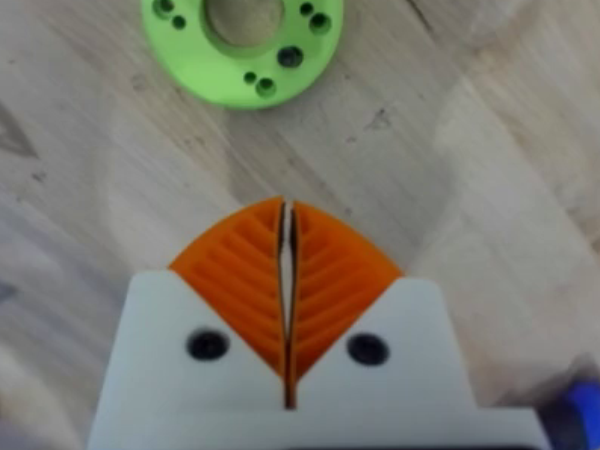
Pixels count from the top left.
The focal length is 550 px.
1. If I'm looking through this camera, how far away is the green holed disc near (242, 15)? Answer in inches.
About 10.0 in.
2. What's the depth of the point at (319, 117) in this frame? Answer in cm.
About 28.9 cm.
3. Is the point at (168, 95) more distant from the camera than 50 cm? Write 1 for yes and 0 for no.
0
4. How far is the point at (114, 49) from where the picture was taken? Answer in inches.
About 10.4 in.
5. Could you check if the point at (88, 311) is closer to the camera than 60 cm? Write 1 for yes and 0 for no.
1
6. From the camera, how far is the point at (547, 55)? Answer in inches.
About 10.9 in.
